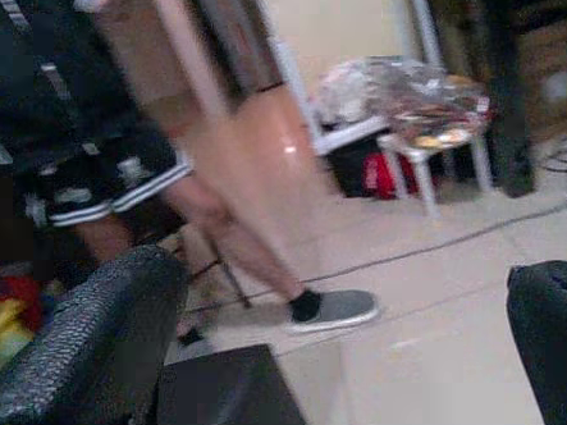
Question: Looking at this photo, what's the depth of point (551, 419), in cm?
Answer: Maybe 8.6 centimeters.

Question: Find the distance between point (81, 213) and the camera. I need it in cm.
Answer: Roughly 114.6 centimeters.

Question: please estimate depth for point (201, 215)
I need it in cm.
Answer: Roughly 123.6 centimeters from the viewpoint.

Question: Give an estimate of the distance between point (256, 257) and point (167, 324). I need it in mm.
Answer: roughly 1230 millimeters

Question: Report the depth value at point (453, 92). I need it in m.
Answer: Roughly 1.451 meters from the viewpoint.

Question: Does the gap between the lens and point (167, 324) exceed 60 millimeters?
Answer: Yep.

